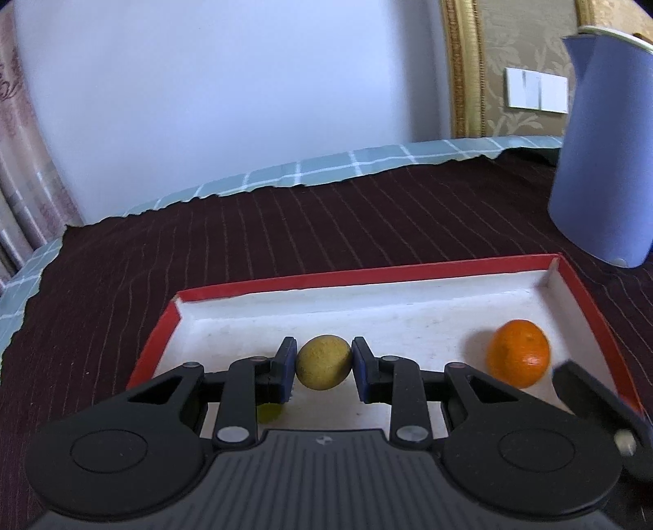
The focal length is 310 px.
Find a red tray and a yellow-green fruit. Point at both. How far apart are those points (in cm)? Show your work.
Red tray: pixel (368, 279), depth: about 21.2 cm
Yellow-green fruit: pixel (324, 362), depth: about 12.6 cm
Offset in the image plane: about 4.5 cm
Depth offset = 21.2 - 12.6 = 8.6 cm
Distance = sqrt(offset in the image plane^2 + depth offset^2) = sqrt(4.5^2 + 8.6^2) = 9.7 cm
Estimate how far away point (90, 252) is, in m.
0.399
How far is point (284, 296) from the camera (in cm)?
22.3
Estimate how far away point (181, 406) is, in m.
0.068
